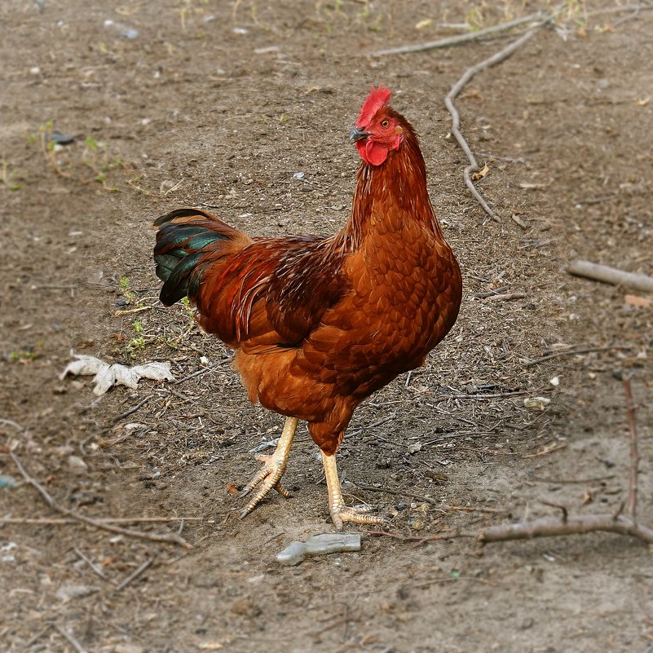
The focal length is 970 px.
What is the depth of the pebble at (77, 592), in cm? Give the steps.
Edge pixels: (56, 598), (96, 587)
Physical size ~ 15.7 cm
Size in the image = sqrt((96 - 56)**2 + (598 - 587)**2) = 41 px
Distance from the camera = focal length * physical size / size in the image = 970 * 15.7 / 41 = 371.4 cm
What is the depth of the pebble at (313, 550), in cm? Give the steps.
Edge pixels: (275, 556), (360, 537)
Physical size ~ 34.8 cm
Size in the image = sqrt((360 - 275)**2 + (556 - 537)**2) = 87 px
Distance from the camera = focal length * physical size / size in the image = 970 * 34.8 / 87 = 388.0 cm
